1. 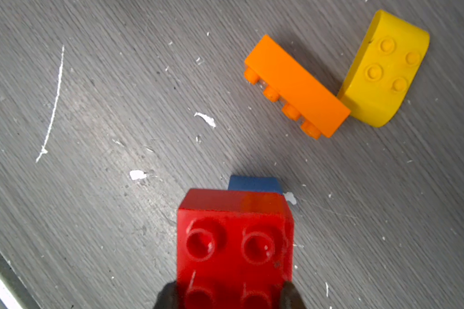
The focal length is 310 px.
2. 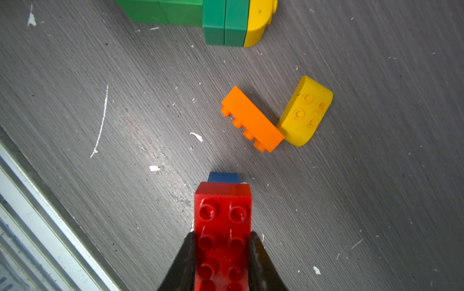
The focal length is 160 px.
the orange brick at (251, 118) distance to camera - 14.5 centimeters
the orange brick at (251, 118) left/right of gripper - right
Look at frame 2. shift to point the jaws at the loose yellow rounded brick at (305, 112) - 7.7 centimeters to the right / 4.6 centimeters up
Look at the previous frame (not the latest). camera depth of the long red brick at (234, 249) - 8.2 centimeters
